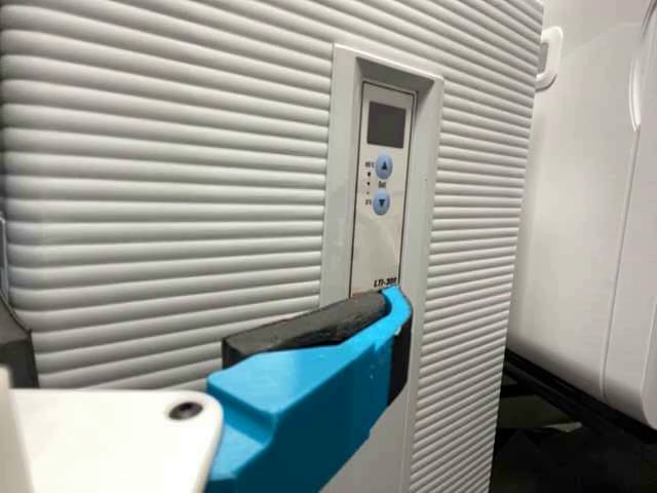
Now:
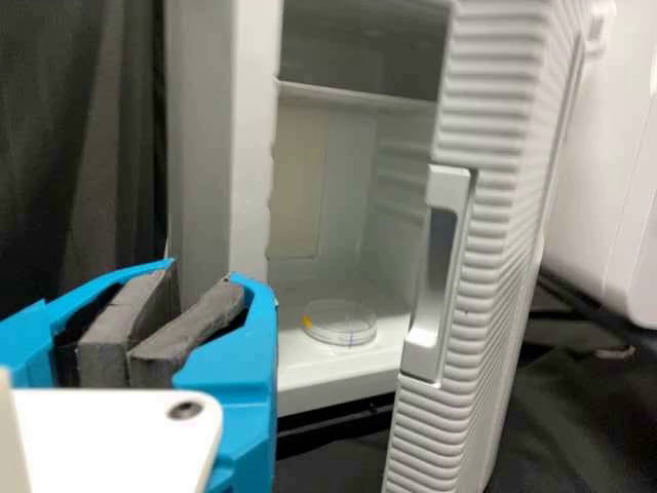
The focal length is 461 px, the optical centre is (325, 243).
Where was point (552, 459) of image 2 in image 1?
out of view
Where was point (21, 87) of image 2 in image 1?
out of view
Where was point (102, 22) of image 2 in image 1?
out of view
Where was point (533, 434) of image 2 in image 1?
out of view
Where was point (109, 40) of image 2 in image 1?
out of view
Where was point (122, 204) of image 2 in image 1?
out of view
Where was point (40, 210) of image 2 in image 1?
out of view
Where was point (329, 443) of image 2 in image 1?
out of view
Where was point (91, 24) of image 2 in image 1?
out of view
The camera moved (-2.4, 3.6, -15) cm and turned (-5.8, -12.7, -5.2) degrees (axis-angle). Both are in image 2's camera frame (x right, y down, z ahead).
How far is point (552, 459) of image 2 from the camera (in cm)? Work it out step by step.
Match in image 1: out of view, so can't triangulate
Depth by eye ≈ 43.9 cm
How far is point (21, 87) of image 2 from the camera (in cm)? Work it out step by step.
Match in image 1: out of view, so can't triangulate
Depth by eye ≈ 51.3 cm
